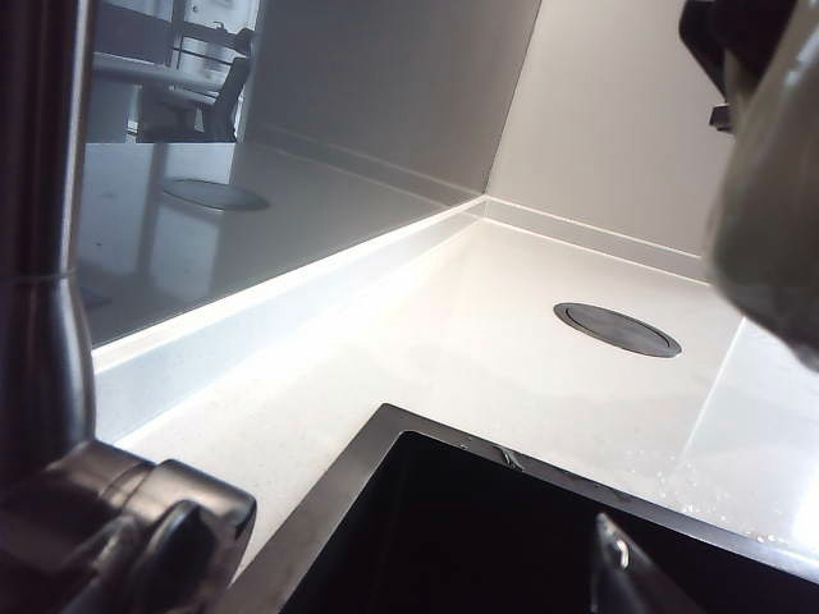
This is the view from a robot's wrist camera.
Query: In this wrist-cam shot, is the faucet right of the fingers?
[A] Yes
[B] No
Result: B
